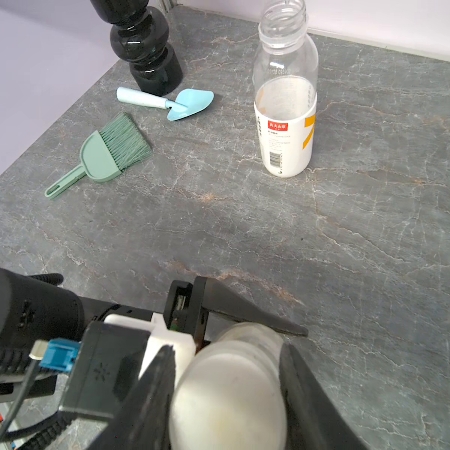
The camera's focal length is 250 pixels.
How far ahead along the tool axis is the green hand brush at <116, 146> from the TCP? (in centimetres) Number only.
38.9
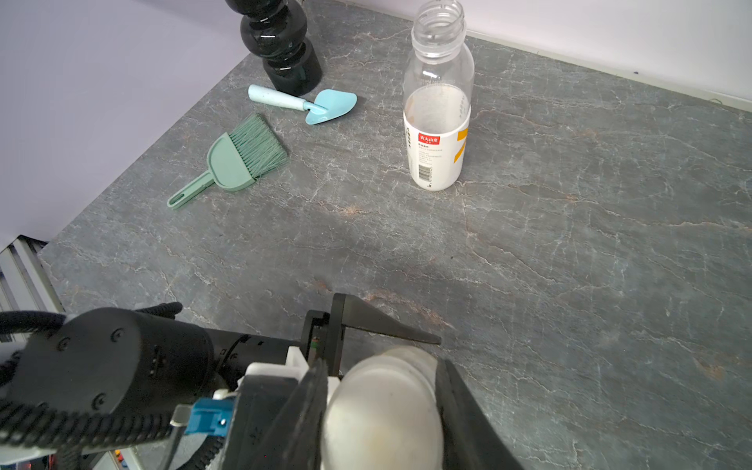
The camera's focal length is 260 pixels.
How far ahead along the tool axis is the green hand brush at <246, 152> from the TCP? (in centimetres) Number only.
36.5
